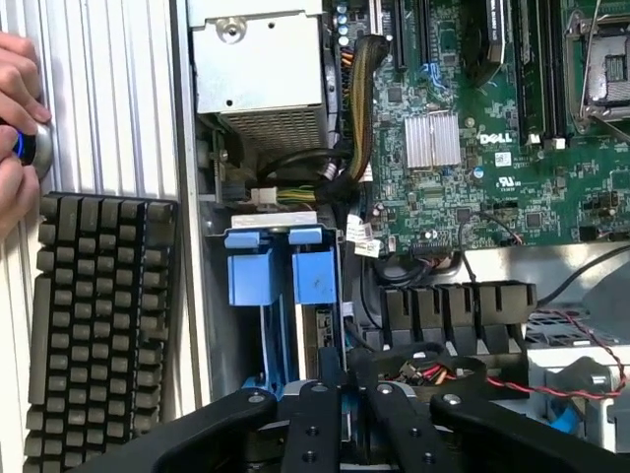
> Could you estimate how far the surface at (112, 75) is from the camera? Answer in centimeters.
It's 37.2 centimeters away.
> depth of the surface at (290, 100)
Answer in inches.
About 7.5 inches from the camera.
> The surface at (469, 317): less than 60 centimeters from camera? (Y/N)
Y
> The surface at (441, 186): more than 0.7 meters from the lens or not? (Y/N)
N
